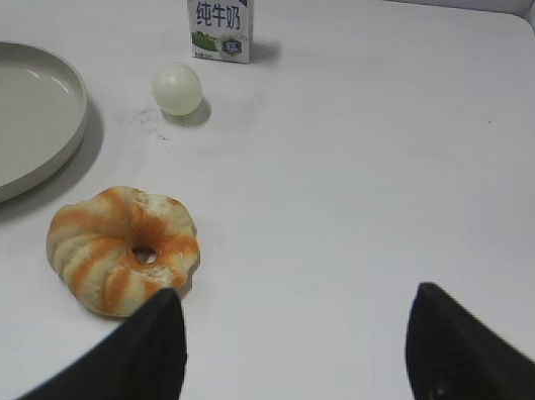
The croissant @ [123, 250] is located 26.0 cm from the end effector's fingertips.
